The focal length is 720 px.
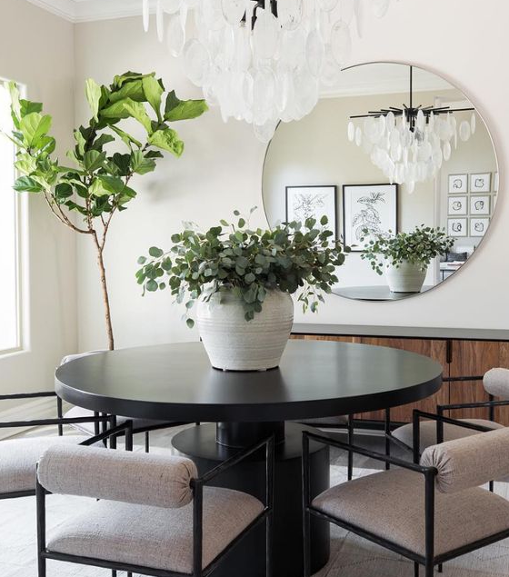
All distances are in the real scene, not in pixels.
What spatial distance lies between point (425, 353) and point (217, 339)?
6.26ft

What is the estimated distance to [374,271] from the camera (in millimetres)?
4464

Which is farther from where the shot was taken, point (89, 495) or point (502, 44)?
point (502, 44)

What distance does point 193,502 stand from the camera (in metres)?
1.75

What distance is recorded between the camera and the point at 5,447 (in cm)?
247

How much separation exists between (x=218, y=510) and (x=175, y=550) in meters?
0.21

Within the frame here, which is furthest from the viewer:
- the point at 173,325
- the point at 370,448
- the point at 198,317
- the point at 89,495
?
the point at 173,325

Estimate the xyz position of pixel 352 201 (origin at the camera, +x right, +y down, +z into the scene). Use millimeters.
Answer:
(612, -547, 4469)

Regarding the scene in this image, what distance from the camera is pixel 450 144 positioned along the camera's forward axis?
14.0ft

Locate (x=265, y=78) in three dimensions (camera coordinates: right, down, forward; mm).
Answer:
(44, -810, 2736)

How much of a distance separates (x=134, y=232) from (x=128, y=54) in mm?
1242

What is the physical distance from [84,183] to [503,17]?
8.85ft

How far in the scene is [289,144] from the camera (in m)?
4.57

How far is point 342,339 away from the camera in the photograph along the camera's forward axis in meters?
4.11

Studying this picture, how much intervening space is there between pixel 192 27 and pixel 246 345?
302 cm

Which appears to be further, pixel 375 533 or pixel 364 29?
pixel 364 29

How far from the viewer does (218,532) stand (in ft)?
6.11

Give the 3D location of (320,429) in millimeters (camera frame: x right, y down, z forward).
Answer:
(320, 683, 3502)

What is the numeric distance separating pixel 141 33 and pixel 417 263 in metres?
2.47

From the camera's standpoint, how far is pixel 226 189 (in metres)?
4.78

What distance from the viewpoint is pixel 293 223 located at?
243cm

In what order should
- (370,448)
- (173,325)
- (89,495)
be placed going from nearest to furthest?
(89,495) < (370,448) < (173,325)

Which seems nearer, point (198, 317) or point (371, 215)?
point (198, 317)
